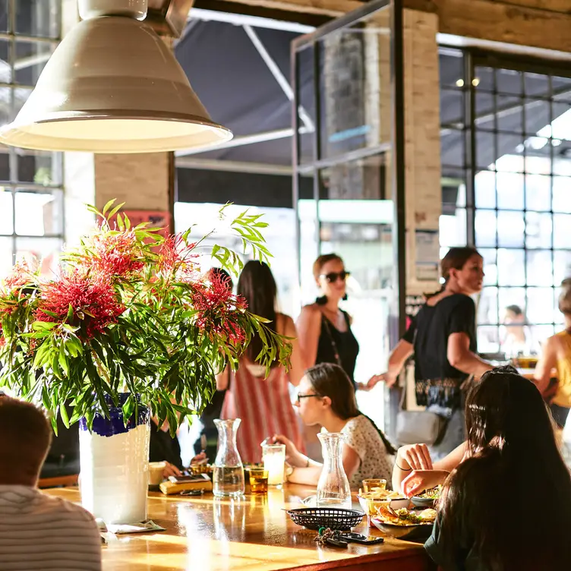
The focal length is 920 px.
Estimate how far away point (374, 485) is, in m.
2.697
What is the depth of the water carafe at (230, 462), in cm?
294.3
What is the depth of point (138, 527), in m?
2.455
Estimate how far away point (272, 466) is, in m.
3.172
